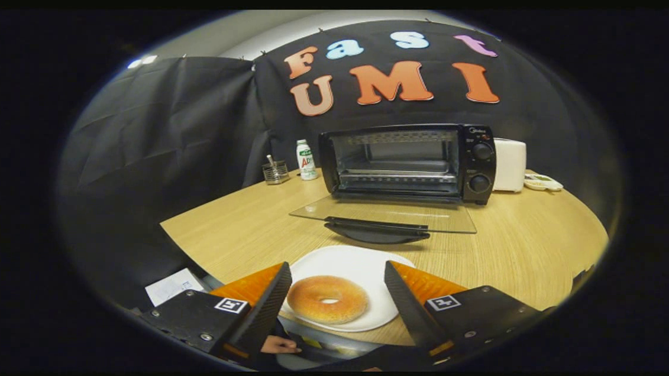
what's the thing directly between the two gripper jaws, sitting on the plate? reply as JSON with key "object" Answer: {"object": "bagel"}
Determine whether the wooden table seen at (238, 232) or the white bottle seen at (306, 159) is closer to the camera. Answer: the wooden table
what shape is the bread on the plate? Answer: round, with a hole in the middle
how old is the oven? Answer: Can't tell its age from a photo.
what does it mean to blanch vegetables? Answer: boil briefly, then chill in ice water
distance camera pixel (487, 236)
[millimetres] No need to be exact. Answer: ~212 mm
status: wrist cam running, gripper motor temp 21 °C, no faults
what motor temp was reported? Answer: 21 °C
The white plate seen at (362, 268) and pixel (413, 244): how much farther off is the second one in millimetres? No need to be exact. Answer: ~35 mm
